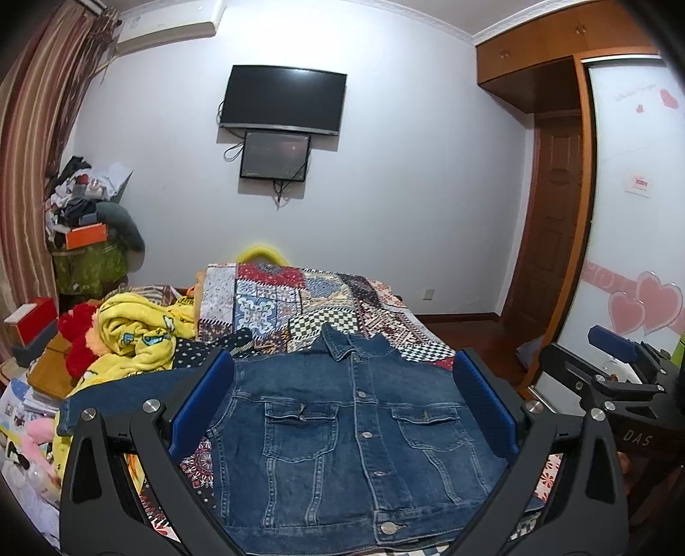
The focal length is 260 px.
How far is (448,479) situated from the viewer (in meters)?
0.238

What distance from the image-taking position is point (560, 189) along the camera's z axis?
1.439m

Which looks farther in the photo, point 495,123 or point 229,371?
point 495,123

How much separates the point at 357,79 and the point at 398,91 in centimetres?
28.3

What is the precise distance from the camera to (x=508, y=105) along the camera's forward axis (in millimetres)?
1557

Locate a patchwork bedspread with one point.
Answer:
(300,308)

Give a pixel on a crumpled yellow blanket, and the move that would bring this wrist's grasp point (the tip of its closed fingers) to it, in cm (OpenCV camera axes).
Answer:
[137, 337], offset (-47.4, 10.3, 33.0)

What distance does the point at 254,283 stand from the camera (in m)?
0.815

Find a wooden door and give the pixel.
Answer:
(552, 223)

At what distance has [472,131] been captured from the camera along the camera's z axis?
1587 mm

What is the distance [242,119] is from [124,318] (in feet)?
4.065

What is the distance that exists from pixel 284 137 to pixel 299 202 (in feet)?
1.343

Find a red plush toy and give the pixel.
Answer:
(79,342)

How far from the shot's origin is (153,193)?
126.6cm

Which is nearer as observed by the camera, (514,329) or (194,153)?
(194,153)

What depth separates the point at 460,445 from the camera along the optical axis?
1.070ft

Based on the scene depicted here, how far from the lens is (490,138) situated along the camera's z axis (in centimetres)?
163.5

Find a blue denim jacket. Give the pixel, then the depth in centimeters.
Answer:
[355,445], 34.0 centimeters

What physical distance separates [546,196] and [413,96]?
1309mm

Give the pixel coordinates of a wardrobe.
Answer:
(629, 214)

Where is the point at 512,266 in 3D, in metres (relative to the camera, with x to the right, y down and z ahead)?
(1.526, -0.107, 2.022)

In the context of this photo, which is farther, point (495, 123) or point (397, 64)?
point (495, 123)

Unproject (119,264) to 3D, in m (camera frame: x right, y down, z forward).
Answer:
(-1.383, -0.084, 1.196)
